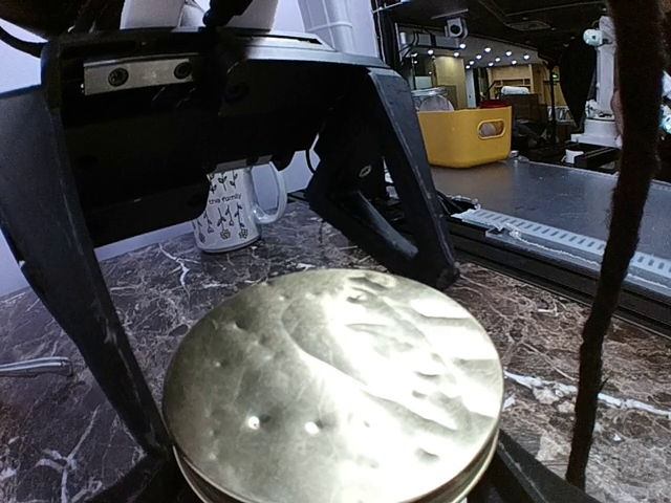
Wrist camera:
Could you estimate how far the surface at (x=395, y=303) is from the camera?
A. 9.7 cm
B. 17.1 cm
A

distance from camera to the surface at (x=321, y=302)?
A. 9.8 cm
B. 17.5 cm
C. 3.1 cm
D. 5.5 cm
A

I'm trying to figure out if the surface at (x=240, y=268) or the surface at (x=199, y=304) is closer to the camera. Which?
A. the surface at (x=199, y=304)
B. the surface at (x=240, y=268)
A

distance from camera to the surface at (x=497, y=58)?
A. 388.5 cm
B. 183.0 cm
A

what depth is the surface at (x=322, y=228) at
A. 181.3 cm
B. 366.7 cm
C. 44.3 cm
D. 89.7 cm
C

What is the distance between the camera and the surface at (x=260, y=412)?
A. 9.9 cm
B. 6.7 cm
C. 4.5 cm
B

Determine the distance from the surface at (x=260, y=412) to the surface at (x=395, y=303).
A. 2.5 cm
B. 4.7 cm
B

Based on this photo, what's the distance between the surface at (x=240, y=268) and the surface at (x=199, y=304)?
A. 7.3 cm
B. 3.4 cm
A

